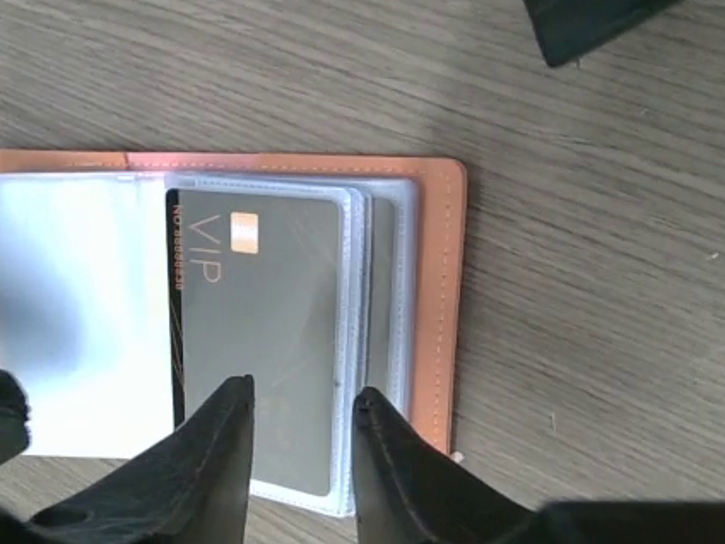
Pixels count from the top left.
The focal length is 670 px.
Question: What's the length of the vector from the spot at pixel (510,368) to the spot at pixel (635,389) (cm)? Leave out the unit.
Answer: 3.0

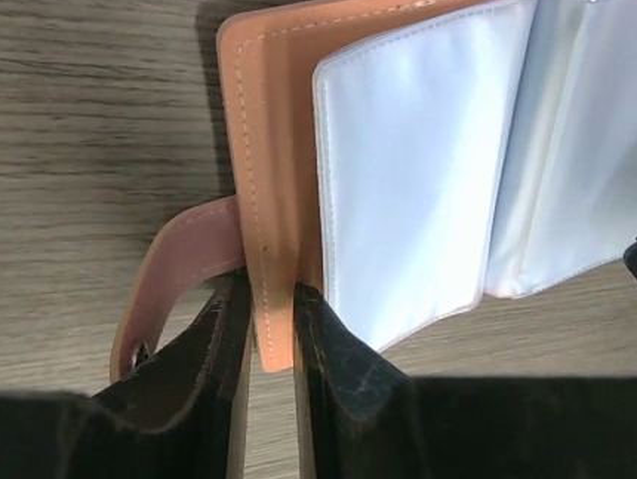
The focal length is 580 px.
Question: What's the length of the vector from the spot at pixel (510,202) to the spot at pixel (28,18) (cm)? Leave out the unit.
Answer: 12.5

